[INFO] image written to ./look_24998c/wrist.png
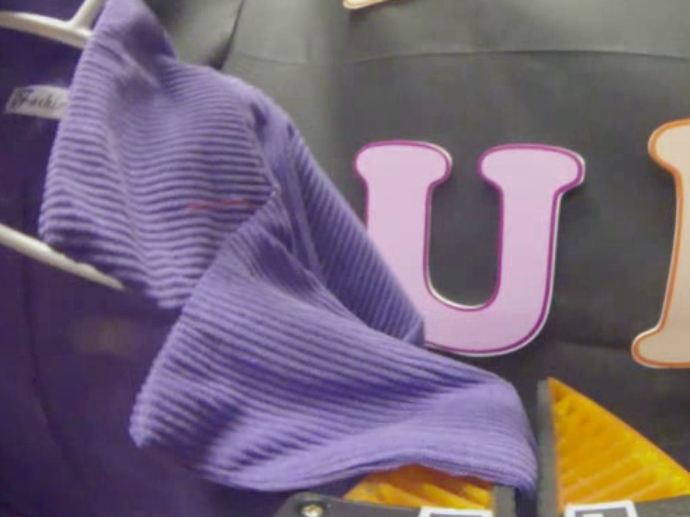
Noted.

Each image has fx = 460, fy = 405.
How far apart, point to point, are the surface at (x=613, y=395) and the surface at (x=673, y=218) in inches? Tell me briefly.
Best guess: 9.5 inches.
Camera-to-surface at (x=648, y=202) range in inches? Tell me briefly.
About 14.9 inches from the camera.
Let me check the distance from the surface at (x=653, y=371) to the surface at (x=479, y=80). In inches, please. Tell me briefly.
roughly 17.7 inches
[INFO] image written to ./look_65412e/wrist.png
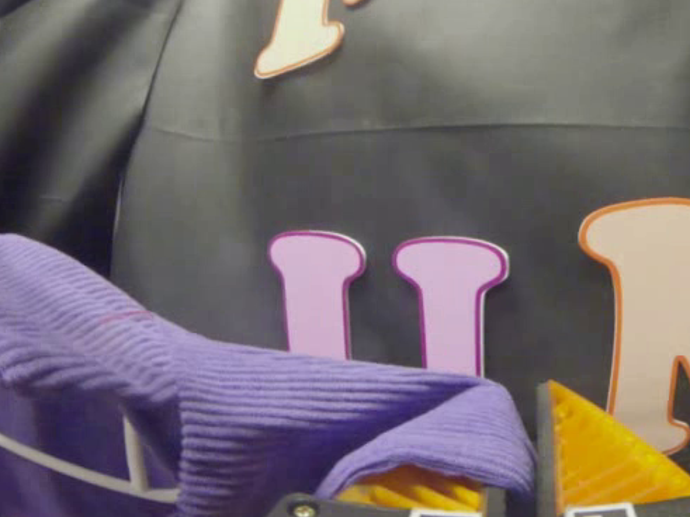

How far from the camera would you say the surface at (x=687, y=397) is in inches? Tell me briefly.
12.3 inches.
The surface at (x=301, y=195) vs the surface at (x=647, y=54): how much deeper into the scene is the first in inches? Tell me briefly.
Roughly 8.5 inches.
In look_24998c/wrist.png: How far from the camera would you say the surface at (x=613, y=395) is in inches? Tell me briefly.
It's roughly 16.7 inches from the lens.
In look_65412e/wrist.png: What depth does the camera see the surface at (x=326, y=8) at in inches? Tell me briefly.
About 23.1 inches.
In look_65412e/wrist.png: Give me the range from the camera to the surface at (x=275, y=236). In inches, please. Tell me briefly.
22.9 inches.
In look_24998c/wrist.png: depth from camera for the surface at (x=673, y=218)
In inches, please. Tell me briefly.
About 14.3 inches from the camera.
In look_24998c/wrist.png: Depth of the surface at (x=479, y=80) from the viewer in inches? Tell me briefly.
About 19.4 inches from the camera.
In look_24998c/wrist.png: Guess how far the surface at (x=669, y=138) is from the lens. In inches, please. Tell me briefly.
Somewhere near 13.2 inches.
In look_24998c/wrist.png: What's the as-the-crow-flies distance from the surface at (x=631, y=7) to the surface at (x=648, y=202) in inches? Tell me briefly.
I'd say 11.0 inches.
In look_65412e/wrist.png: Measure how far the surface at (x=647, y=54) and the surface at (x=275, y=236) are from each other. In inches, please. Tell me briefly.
Looks like 20.1 inches.
